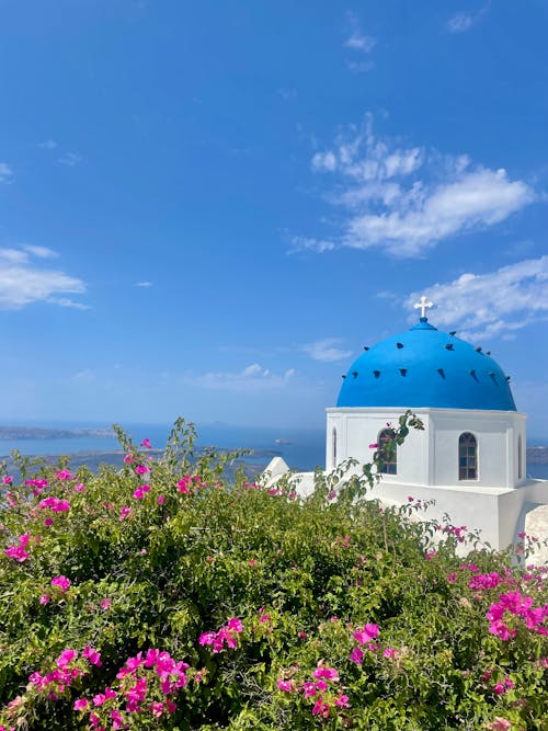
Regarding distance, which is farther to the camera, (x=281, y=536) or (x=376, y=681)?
(x=281, y=536)

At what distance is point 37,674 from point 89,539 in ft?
2.78

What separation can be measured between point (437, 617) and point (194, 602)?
177 cm

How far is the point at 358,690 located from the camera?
260cm

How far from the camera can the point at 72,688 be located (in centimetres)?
275

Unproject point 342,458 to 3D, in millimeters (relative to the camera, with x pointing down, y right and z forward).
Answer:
(2741, 2015, 12414)

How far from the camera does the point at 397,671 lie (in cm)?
257

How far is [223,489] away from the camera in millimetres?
3971

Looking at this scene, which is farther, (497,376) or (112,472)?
(497,376)

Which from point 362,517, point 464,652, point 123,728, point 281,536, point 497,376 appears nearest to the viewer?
point 123,728

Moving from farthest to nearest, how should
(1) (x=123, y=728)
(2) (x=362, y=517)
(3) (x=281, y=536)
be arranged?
(2) (x=362, y=517)
(3) (x=281, y=536)
(1) (x=123, y=728)

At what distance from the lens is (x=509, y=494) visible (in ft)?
34.5

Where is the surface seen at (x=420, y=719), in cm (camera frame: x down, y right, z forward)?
(217, 90, 259)

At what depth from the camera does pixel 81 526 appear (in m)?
3.15

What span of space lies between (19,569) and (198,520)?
4.38ft

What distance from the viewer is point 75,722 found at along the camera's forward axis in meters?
2.57

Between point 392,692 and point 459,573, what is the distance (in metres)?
1.77

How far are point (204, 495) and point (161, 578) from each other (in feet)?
2.57

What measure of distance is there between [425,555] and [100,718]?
400cm

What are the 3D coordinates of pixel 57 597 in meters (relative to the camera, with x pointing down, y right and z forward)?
(1.54, -1.43, 2.80)

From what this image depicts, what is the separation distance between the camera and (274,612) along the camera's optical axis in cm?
298

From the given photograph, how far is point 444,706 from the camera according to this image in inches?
109

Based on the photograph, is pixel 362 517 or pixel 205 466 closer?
pixel 205 466
